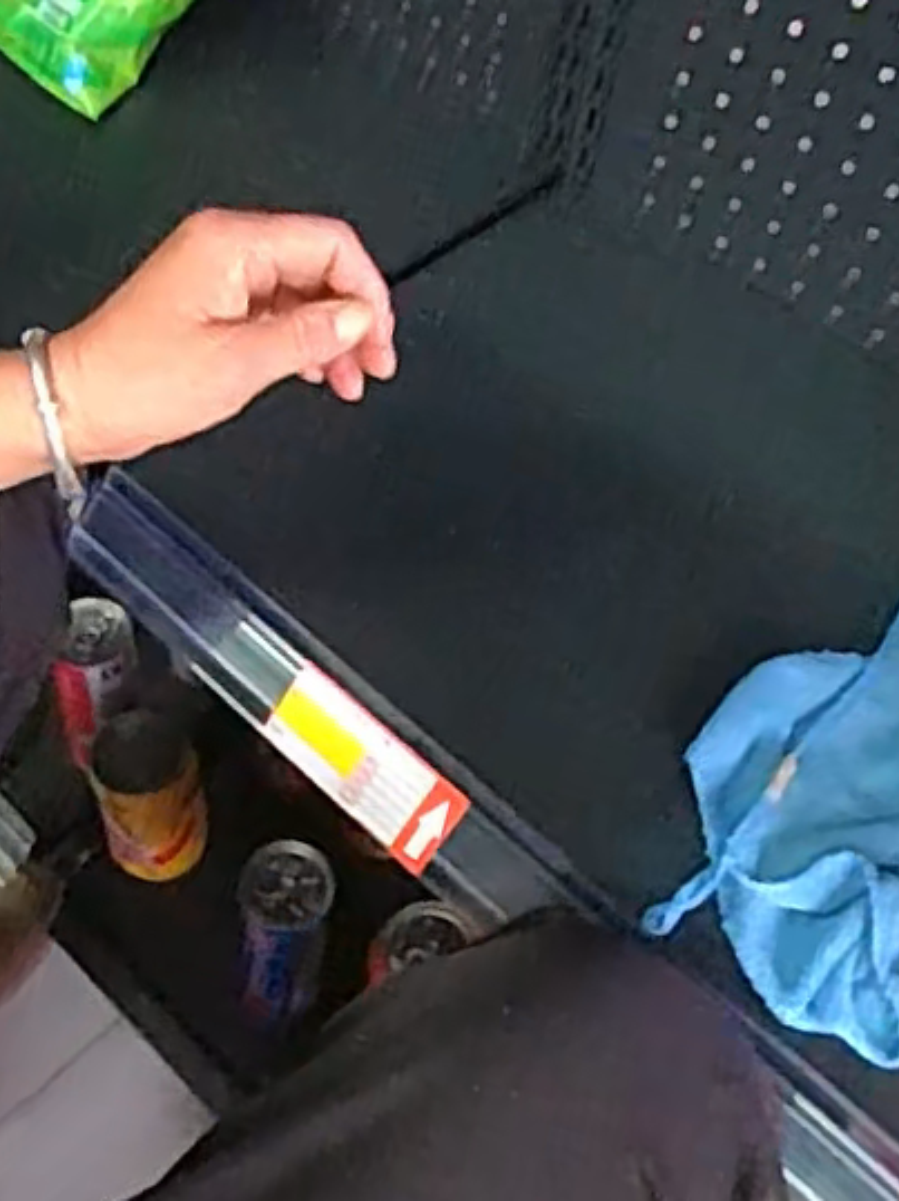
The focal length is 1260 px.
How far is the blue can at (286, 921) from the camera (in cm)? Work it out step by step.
Edge pixels: (283, 838), (283, 1026)
Real span ~ 11.3 cm
Apparent span = 1026 - 838 = 188 px
Depth = focal length * real span / apparent span = 1260 * 11.3 / 188 = 75.7 cm
